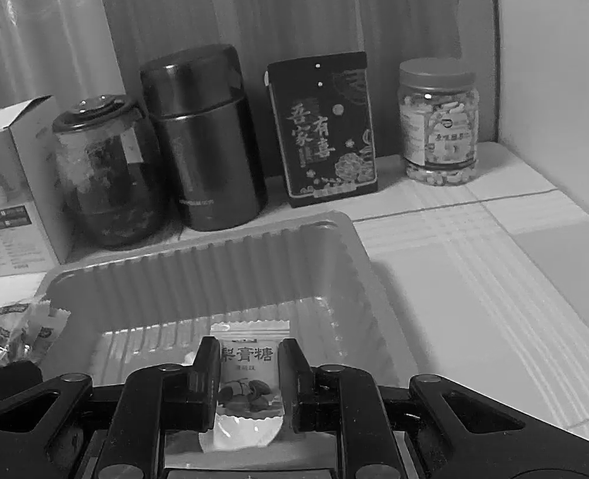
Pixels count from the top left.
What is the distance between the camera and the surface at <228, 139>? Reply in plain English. About 0.456 m.
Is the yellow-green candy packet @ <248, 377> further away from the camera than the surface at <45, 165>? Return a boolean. False
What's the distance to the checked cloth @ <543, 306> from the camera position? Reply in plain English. Depth: 0.326 m.
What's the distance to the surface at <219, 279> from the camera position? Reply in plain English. 0.364 m.
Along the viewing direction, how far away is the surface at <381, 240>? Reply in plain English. 0.436 m.
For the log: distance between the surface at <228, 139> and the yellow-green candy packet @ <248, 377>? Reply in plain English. I'd say 0.368 m.
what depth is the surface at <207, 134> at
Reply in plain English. I'd say 0.445 m.
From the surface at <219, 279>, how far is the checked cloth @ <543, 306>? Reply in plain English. About 0.278 m, straight-line.
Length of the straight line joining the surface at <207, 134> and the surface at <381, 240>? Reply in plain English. roughly 0.209 m
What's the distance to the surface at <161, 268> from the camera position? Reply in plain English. Roughly 0.357 m from the viewpoint.
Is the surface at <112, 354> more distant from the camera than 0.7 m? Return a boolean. False
